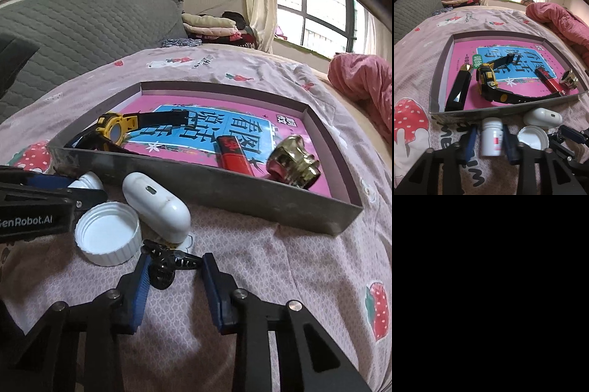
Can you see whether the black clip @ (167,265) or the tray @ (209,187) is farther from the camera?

The tray

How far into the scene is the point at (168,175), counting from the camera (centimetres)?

Around 12.8 centimetres

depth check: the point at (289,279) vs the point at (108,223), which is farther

The point at (108,223)

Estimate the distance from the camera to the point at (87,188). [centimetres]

Around 13.5 centimetres

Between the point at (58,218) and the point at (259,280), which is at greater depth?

The point at (259,280)

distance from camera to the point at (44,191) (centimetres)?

Around 7.7 centimetres

